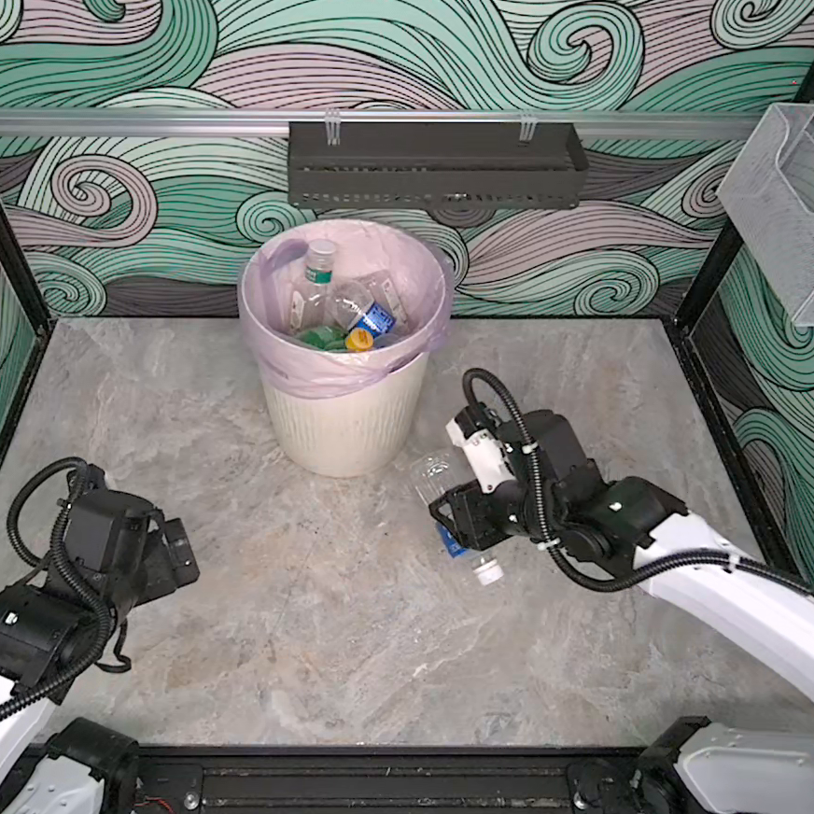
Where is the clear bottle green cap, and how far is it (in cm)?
(315, 309), 97.1 cm
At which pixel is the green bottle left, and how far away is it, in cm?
(326, 338), 92.1 cm
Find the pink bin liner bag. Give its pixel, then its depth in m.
(276, 263), 0.941 m
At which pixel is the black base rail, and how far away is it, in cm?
(184, 800), 74.3 cm
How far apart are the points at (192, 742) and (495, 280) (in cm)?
86.3
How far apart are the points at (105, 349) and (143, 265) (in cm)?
16.5
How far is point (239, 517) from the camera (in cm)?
98.1
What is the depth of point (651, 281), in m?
1.224
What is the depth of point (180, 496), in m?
1.008
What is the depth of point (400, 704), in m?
0.820
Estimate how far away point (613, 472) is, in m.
1.032
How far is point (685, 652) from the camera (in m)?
0.856
